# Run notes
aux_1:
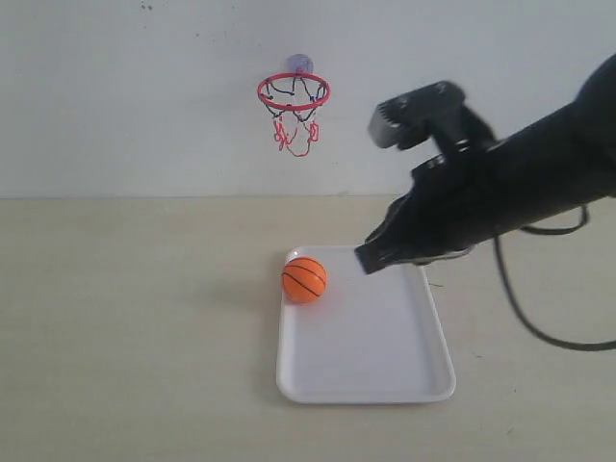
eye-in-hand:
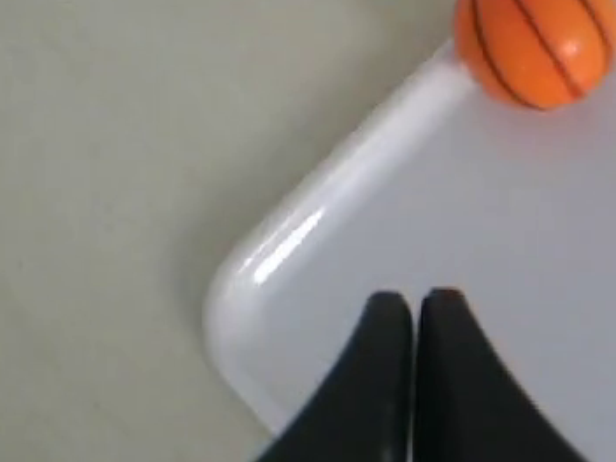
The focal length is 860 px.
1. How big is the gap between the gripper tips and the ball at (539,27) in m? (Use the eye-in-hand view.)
About 0.177 m
